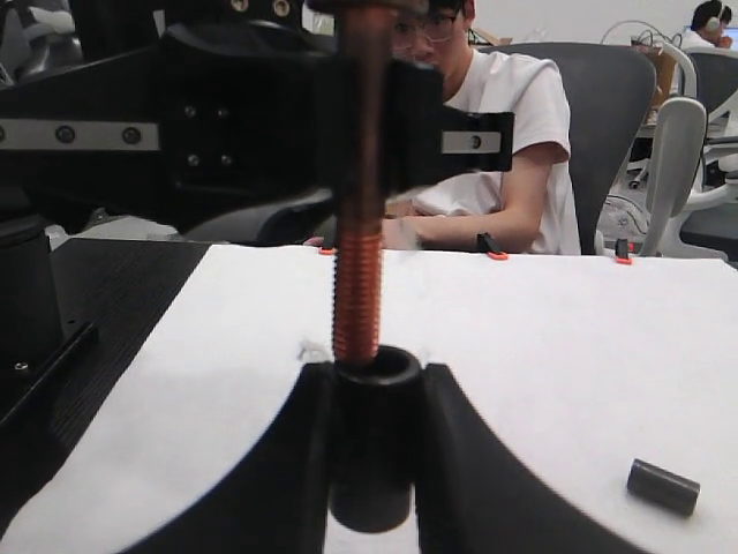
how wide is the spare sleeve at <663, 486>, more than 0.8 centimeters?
Yep.
